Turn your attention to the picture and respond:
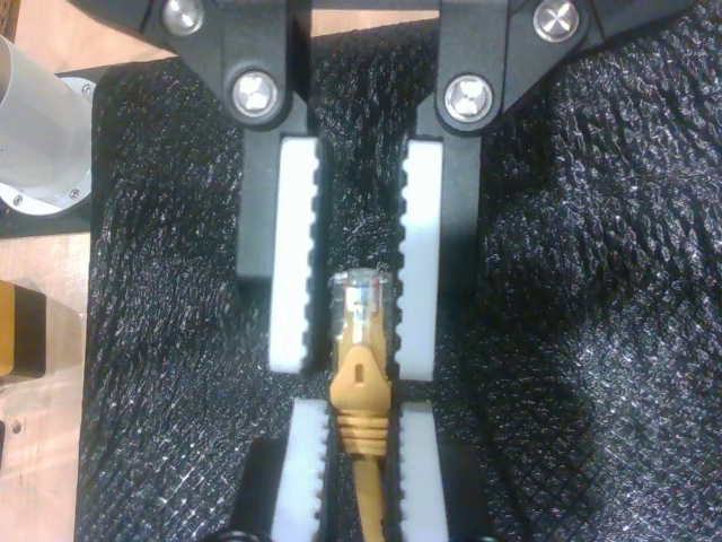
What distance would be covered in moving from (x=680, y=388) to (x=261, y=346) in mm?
242

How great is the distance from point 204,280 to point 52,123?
20.3 centimetres

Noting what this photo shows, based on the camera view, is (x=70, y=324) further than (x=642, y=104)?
Yes

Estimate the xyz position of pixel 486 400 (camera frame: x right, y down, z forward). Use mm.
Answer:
(67, 75, 391)

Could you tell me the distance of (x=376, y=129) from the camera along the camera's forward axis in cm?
43.6

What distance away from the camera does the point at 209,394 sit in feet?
1.418

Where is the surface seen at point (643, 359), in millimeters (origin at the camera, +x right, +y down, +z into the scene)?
(149, 50, 377)

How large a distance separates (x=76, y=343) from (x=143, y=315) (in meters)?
0.147

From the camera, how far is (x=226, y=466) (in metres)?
0.420

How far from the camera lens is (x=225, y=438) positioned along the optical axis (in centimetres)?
42.3

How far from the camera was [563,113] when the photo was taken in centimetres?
41.3

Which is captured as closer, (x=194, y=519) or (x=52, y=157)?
(x=194, y=519)

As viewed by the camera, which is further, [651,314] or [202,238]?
[202,238]

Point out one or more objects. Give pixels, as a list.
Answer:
- clear plug [364,297]

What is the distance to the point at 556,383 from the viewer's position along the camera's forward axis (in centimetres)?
38.4

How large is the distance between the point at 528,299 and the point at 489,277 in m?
0.026

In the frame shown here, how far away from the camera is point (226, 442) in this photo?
423 millimetres

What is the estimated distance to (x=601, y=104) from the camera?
1.341 feet
